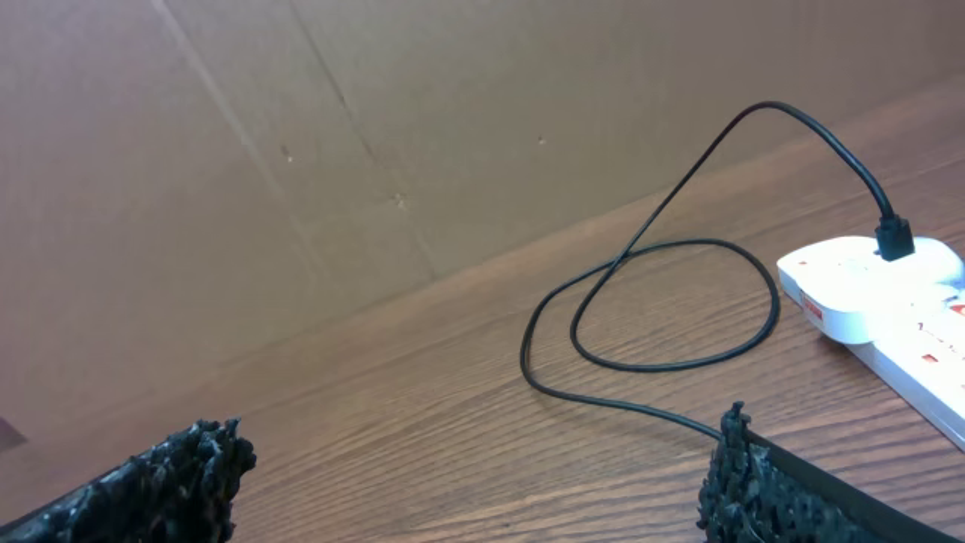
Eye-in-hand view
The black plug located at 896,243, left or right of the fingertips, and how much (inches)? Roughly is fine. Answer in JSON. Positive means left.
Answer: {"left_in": -9}
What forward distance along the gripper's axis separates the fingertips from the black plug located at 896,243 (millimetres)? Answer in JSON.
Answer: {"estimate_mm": 167}
